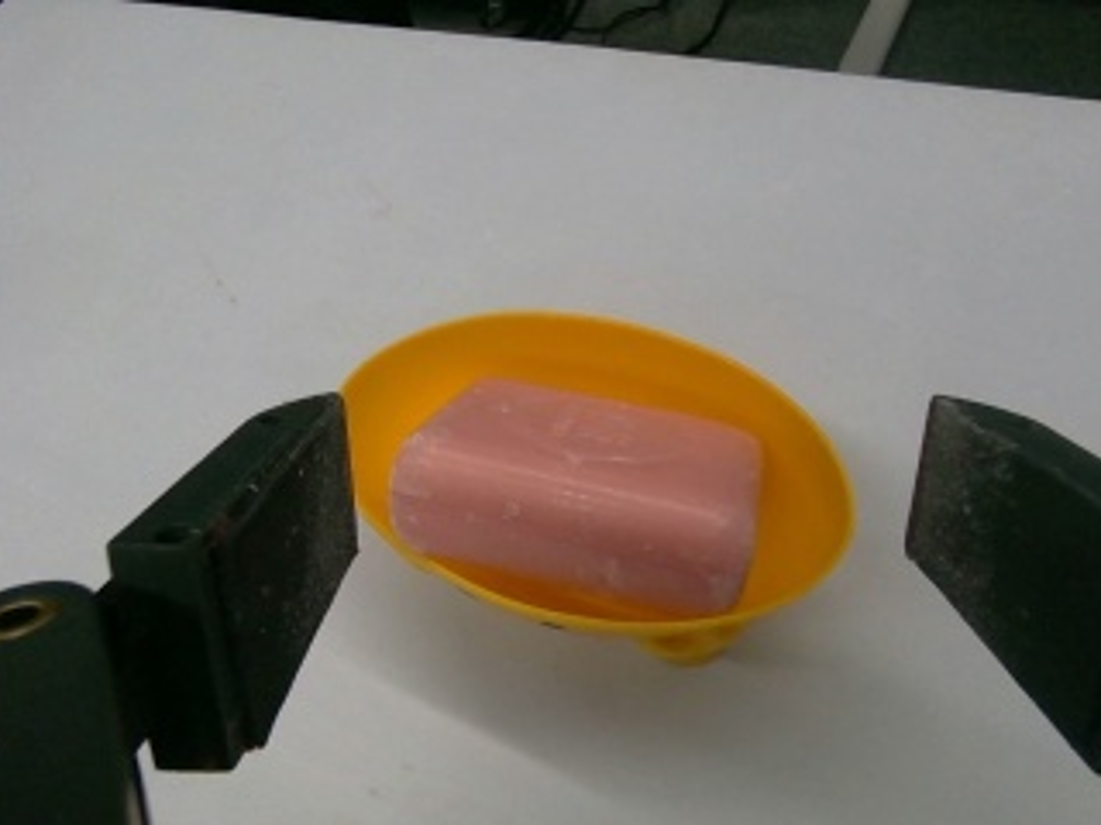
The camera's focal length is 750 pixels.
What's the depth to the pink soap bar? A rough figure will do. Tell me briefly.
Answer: Depth: 150 mm.
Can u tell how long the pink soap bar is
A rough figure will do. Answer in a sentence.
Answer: I'd put the pink soap bar at 74 mm.
